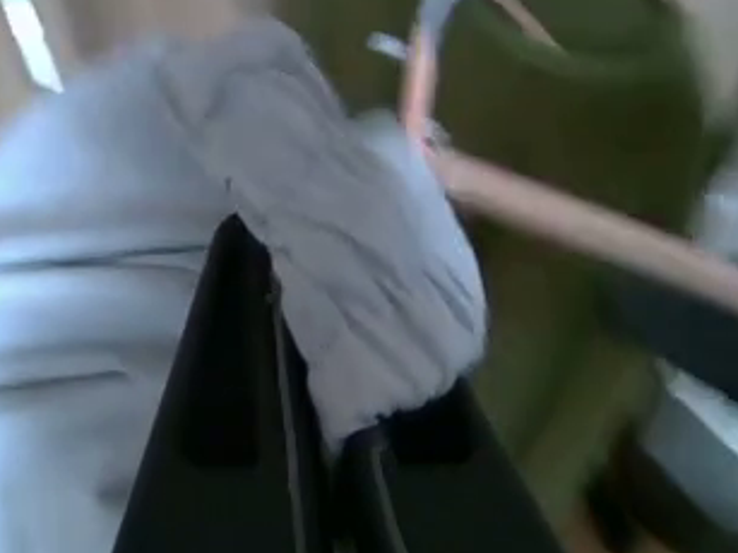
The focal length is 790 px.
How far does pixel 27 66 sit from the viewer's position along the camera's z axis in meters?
0.688

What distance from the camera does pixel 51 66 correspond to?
70.2 centimetres

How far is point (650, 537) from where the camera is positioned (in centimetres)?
119.4

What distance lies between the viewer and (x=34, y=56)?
68.0 centimetres

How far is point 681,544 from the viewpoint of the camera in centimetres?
115.9
